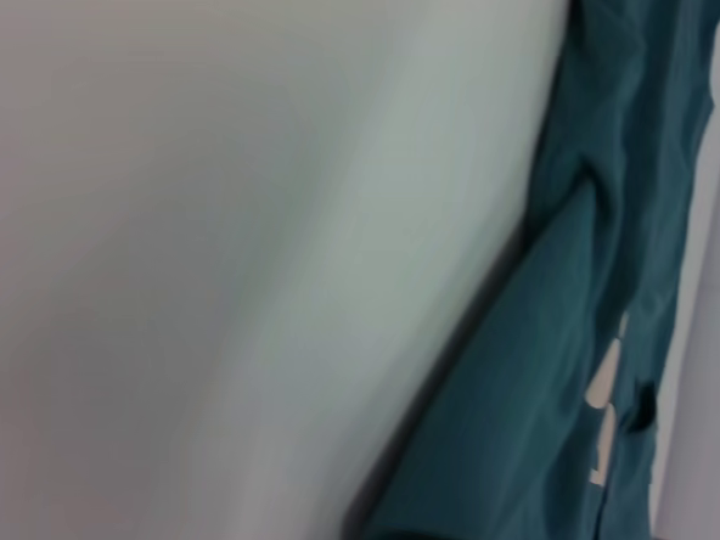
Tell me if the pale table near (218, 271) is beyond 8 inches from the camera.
no
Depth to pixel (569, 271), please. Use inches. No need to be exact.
9
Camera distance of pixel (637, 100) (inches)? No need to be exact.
15
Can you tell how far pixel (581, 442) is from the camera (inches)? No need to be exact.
13
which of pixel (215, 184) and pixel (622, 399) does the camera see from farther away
pixel (622, 399)
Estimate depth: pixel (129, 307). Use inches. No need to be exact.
4
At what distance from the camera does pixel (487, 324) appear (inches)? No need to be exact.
8
